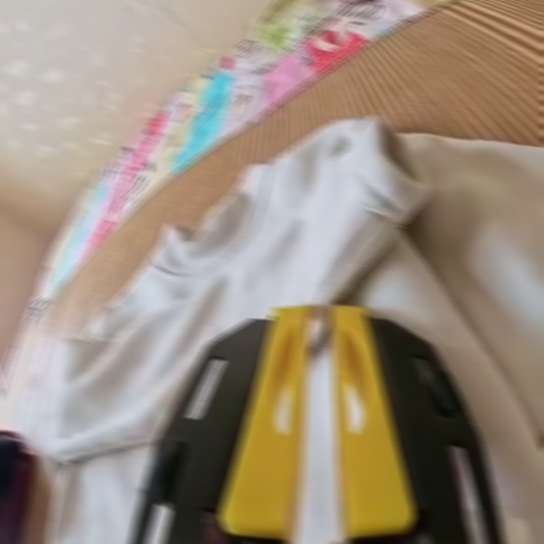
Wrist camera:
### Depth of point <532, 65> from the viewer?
About 0.229m.

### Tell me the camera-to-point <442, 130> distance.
About 0.257m.

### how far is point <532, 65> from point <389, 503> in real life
Just about 0.357m.

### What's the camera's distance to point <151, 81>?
Point <151, 81> sits about 1.241m away.

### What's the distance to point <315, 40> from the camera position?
About 0.687m.

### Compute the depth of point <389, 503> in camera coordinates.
Looks like 0.054m.

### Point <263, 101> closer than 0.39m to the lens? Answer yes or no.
No

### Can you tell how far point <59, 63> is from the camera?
I'd say 1.139m.

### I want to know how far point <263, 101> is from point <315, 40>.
My estimate is 0.208m.

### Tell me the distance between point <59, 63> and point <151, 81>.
About 0.402m, straight-line.

